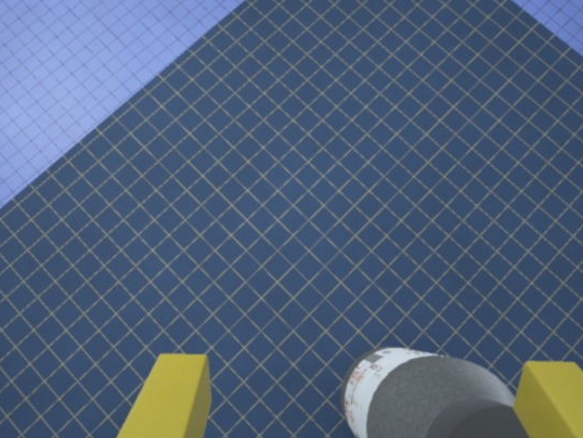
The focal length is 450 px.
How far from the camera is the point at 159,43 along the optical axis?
254 mm

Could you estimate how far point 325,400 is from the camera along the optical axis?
0.211 metres

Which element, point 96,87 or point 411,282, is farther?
point 96,87

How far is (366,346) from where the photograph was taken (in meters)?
0.218

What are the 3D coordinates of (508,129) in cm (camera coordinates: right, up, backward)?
(11.6, 4.8, -24.5)

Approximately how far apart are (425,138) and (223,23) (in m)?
0.129

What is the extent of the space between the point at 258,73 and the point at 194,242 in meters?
0.099

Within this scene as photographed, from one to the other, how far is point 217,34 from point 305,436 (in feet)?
0.706

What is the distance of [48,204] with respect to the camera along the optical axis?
9.09 inches

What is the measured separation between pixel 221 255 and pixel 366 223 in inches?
2.97

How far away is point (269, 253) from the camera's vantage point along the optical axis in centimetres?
22.7

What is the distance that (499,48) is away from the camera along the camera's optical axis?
0.256m

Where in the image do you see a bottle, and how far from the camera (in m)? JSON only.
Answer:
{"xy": [438, 423], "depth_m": 0.114}

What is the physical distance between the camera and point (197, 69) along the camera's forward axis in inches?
9.84

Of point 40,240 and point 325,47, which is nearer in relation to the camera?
point 40,240

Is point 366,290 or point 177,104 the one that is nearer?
point 366,290

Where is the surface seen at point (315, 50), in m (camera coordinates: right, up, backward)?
(0.013, 0.094, -0.254)

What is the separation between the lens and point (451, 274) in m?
0.226
